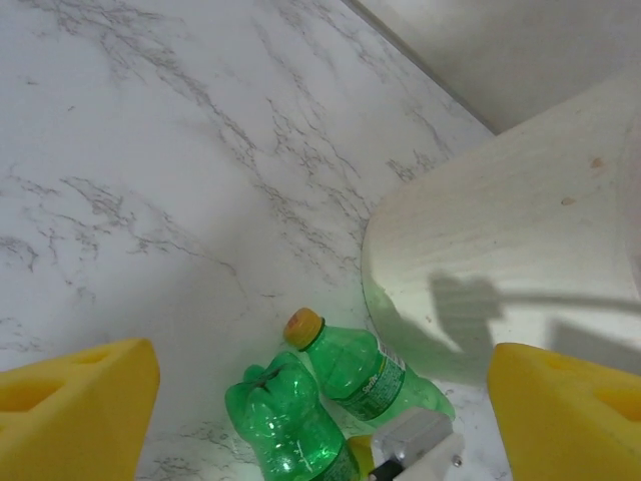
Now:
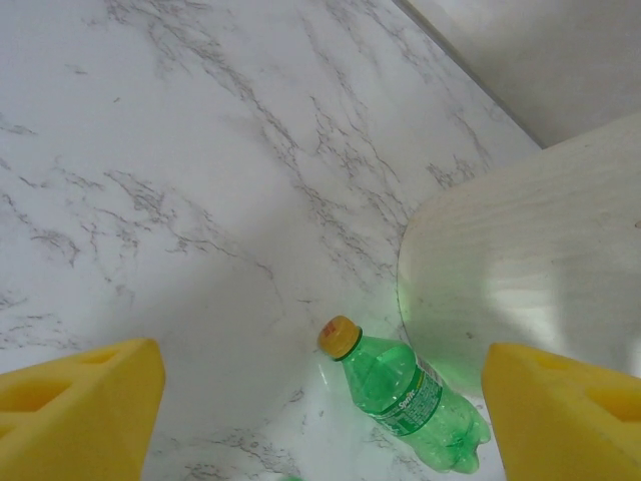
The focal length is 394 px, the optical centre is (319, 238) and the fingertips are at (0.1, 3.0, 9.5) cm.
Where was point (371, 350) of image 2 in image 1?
[334, 338]
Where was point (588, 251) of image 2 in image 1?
[524, 229]
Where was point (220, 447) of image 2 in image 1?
[189, 440]
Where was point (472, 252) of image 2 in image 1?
[426, 239]
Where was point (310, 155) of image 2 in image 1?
[269, 155]
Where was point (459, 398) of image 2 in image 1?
[423, 381]
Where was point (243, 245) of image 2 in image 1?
[205, 244]
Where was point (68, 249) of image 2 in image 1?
[26, 254]
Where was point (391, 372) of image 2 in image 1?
[354, 359]
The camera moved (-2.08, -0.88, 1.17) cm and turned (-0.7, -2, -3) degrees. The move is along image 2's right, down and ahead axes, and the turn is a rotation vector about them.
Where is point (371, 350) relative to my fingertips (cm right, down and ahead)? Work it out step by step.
Match in image 1: (334, 338)
Lens distortion: small
With the camera's turn undone = (334, 338) rotated by (0.7, 2, 3) degrees = (343, 334)
Parallax in x = 343 − 371 = -28 px
Pixels from centre = 343 − 319 = 24 px
Depth = (focal length × move right − pixels from centre × move ahead) / parallax = (394 × (-2.08) − 24 × 1.17) / (-28) = (-819.52 − 28.08) / (-28) = -847.6 / (-28) = 30.3 cm
Right of the camera = (x − centre x) × depth / focal length = (371 − 319) × 30.3 / 394 = 4.0 cm
Down from the camera = (y − centre y) × depth / focal length = (350 − 238) × 30.3 / 394 = 8.6 cm
From the fingertips = (right, down, depth) − fingertips = (4.0, 8.6, 30.3) − (0.1, 3.0, 9.5) = (3.9, 5.6, 20.8) cm
Would the fingertips close on that exact spot? no
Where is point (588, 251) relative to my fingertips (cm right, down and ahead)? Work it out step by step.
Match in image 1: (524, 229)
Lens distortion: small
With the camera's turn undone = (524, 229) rotated by (0.7, 2, 3) degrees = (542, 235)
Parallax in x = 542 − 588 = -46 px
Pixels from centre = 542 − 319 = 223 px
Depth = (focal length × move right − pixels from centre × move ahead) / parallax = (394 × (-2.08) − 223 × 1.17) / (-46) = (-819.52 − 260.91) / (-46) = -1080.43 / (-46) = 23.5 cm
Right of the camera ≈ 16.3 cm
Down from the camera ≈ 0.7 cm
From the fingertips = (right, down, depth) − fingertips = (16.3, 0.7, 23.5) − (0.1, 3.0, 9.5) = (16.2, -2.3, 14.0) cm
Would the fingertips close on that exact spot? no
